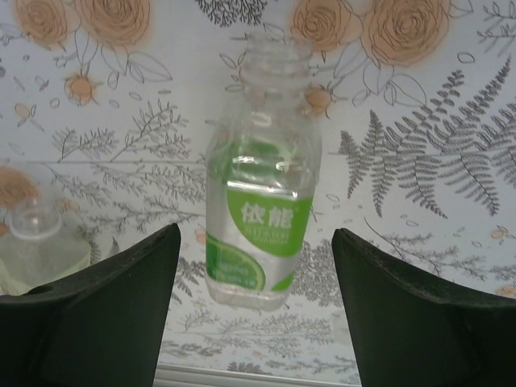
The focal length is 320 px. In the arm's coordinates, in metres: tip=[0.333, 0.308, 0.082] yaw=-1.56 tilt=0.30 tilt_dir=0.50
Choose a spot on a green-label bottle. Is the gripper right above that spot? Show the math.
Green-label bottle: at (260, 161)
Spot straight below the gripper: (259, 217)
Error right in the picture ≈ -0.002 m
Error up in the picture ≈ 0.026 m
Picture right, in the arm's axes = (cos(yaw), sin(yaw)) = (cos(-1.56), sin(-1.56)) = (0.011, -1.000)
Picture up, in the arm's axes = (-sin(yaw), cos(yaw)) = (1.000, 0.011)
Move = error right × picture right + error up × picture up = -0.002 × (0.011, -1.000) + 0.026 × (1.000, 0.011) = (0.026, 0.002) m
New position = tip + move = (0.333, 0.308) + (0.026, 0.002) = (0.359, 0.310) m
Distance to move = √(0.026² + 0.002²) = 0.026 m
Lined up (within 0.02 m)? 0.026 ≥ 0.02, so no
